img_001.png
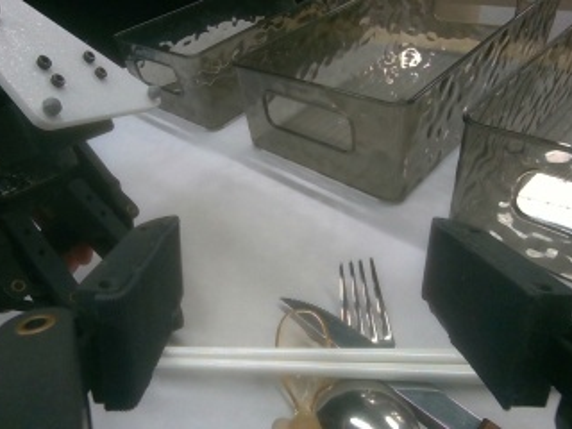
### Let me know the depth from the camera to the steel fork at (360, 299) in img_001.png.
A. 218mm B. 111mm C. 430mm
A

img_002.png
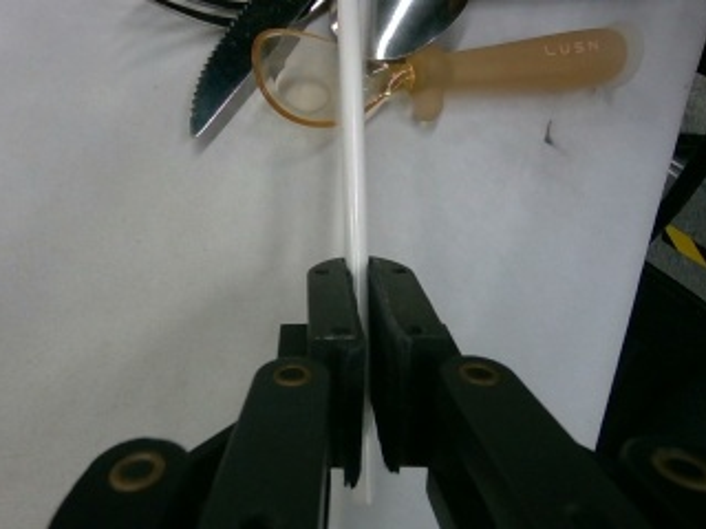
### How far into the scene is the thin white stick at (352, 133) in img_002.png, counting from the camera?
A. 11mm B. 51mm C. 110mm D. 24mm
C

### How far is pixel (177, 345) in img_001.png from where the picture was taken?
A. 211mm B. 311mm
A

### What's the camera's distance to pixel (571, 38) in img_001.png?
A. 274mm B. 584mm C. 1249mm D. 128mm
A

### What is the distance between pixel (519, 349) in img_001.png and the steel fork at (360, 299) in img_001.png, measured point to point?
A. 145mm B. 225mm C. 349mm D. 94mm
A

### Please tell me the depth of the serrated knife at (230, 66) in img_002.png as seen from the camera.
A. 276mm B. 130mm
B

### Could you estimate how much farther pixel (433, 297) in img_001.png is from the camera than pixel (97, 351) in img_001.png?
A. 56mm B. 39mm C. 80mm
B

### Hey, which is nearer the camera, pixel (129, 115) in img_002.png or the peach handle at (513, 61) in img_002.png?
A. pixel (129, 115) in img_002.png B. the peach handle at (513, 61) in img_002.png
A

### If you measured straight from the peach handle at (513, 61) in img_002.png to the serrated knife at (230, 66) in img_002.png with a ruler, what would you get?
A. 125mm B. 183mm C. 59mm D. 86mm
D

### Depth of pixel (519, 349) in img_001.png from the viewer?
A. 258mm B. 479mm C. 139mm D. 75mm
D

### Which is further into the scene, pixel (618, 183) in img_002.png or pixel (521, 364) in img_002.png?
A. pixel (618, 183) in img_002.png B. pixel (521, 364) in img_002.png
A

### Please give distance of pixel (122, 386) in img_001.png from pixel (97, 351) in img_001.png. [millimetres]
8mm

